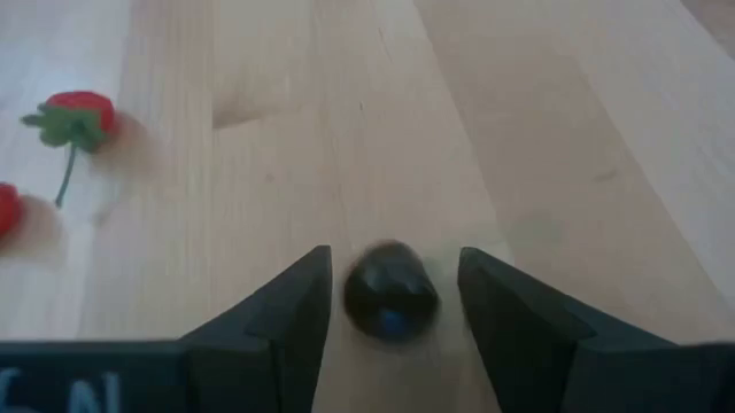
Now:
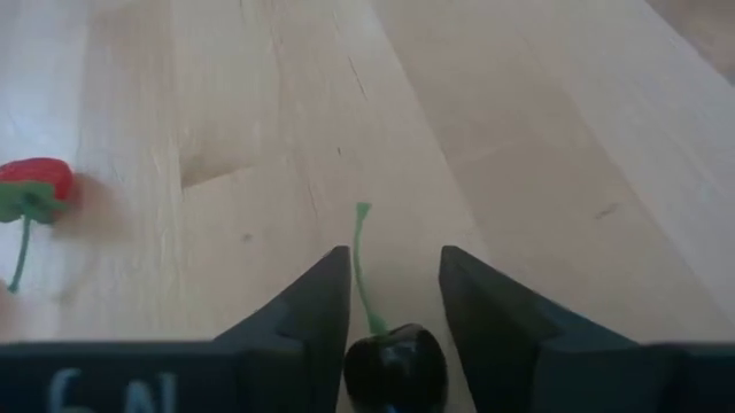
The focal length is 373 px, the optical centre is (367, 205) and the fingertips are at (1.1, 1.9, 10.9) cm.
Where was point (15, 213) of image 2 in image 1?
[64, 138]
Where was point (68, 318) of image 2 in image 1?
[102, 239]
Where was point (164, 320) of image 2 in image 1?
[189, 249]
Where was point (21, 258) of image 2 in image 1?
[65, 180]
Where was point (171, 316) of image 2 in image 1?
[195, 245]
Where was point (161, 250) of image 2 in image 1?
[189, 185]
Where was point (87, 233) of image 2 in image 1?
[124, 163]
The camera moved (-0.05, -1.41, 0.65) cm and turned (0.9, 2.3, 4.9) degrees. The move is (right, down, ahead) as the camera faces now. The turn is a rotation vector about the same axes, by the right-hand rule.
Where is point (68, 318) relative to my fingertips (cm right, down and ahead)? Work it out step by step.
Same point in image 1: (102, 239)
Lens distortion: small
Corrected for the turn = (102, 239) rotated by (-0.9, -2.3, -4.9) degrees = (83, 270)
Shift in y = 270 - 318 = -48 px
Pixels from centre = 270 - 205 = 65 px
Depth = (focal length * move down - pixels from centre * move ahead) / shift = (373 * (-1.41) - 65 * 0.65) / (-48) = (-525.93 - 42.25) / (-48) = -568.18 / (-48) = 11.8 cm
Right of the camera = (x - centre x) * depth / focal length = (68 - 367) * 11.8 / 373 = -9.5 cm
Down from the camera = (y - centre y) * depth / focal length = (318 - 205) * 11.8 / 373 = 3.6 cm
From the fingertips = (right, down, depth) - fingertips = (-9.5, 3.6, 11.8) - (1.1, 1.9, 10.9) = (-10.6, 1.7, 0.9) cm
Between the fingers? no
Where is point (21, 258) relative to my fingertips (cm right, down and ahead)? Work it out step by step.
Same point in image 1: (65, 180)
Lens distortion: small
Corrected for the turn = (65, 180) rotated by (-0.9, -2.3, -4.9) degrees = (39, 213)
Shift in y = 213 - 258 = -45 px
Pixels from centre = 213 - 205 = 8 px
Depth = (focal length * move down - pixels from centre * move ahead) / shift = (373 * (-1.41) - 8 * 0.65) / (-45) = (-525.93 - 5.2) / (-45) = -531.13 / (-45) = 11.8 cm
Right of the camera ~ -11.1 cm
Down from the camera ~ 1.7 cm
From the fingertips = (right, down, depth) - fingertips = (-11.1, 1.7, 11.8) - (1.1, 1.9, 10.9) = (-12.2, -0.2, 0.9) cm
Between the fingers? no
